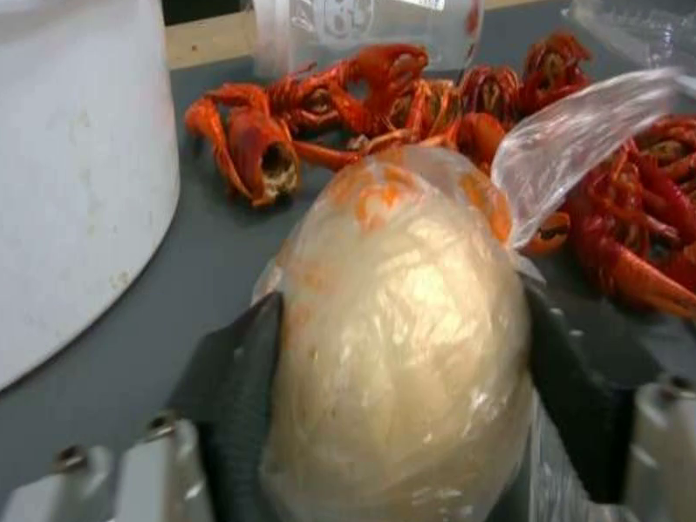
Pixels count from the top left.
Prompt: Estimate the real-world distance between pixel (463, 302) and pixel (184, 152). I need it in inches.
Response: ~8.1 in

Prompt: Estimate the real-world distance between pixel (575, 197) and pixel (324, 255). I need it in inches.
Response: ~4.5 in

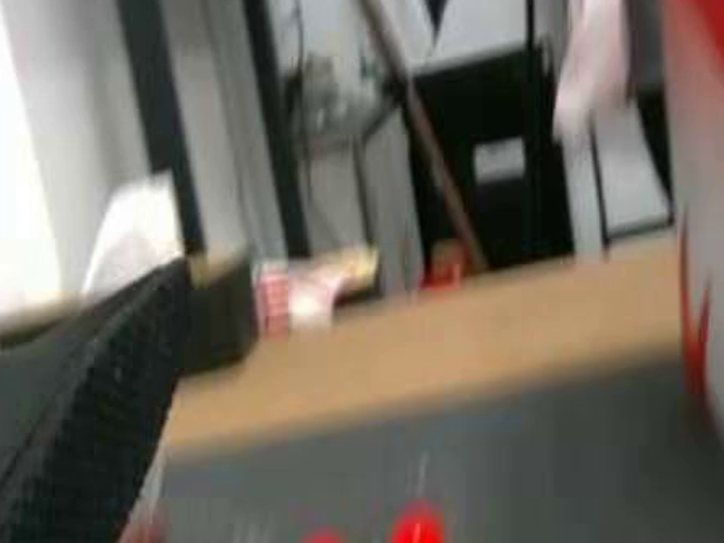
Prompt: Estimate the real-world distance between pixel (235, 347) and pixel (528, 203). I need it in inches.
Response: ~79.2 in

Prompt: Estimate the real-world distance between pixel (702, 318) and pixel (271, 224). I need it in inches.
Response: ~41.4 in

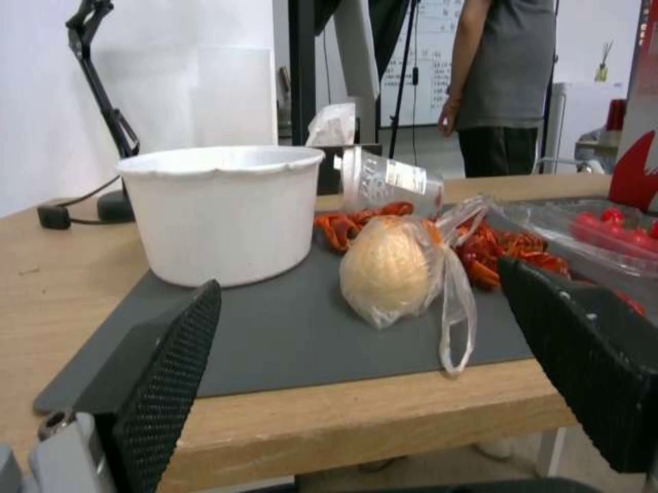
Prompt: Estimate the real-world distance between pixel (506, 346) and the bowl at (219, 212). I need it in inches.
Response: ~10.6 in

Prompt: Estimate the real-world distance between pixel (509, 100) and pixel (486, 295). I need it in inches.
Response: ~47.4 in

